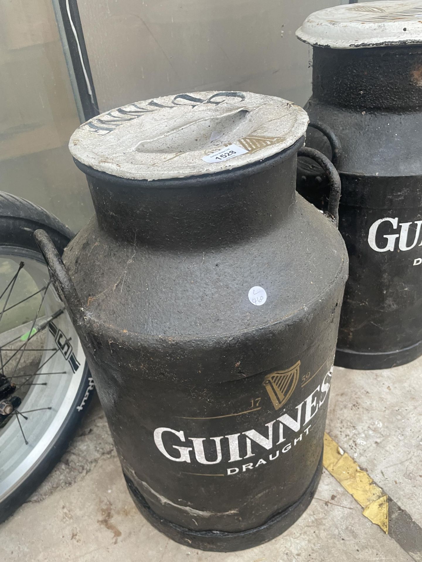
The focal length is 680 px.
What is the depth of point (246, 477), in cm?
80.1
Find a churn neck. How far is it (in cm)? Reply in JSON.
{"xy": [196, 204], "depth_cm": 65.9}
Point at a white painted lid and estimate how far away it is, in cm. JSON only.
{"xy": [187, 133], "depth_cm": 75.4}
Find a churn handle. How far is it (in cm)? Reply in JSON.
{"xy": [61, 277], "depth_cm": 69.3}
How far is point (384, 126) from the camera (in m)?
0.958
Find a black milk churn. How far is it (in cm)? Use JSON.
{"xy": [209, 311], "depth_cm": 67.2}
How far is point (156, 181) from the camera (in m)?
0.638
